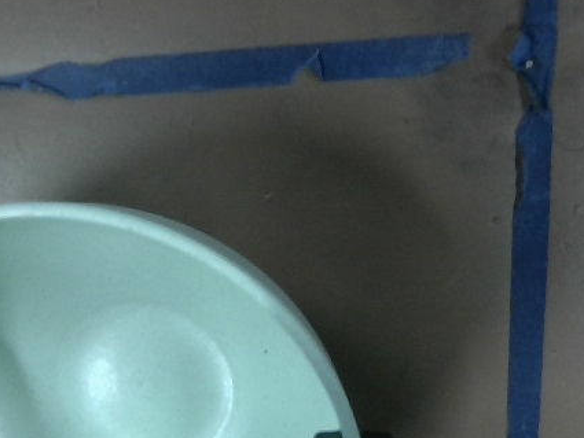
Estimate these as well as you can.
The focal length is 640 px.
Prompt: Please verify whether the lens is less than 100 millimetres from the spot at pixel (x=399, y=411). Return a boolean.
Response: False

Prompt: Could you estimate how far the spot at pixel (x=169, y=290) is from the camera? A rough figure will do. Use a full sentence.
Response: From where the picture was taken, the spot at pixel (x=169, y=290) is about 170 millimetres away.

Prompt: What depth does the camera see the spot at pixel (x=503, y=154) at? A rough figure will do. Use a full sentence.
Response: The range from the camera to the spot at pixel (x=503, y=154) is 172 millimetres.

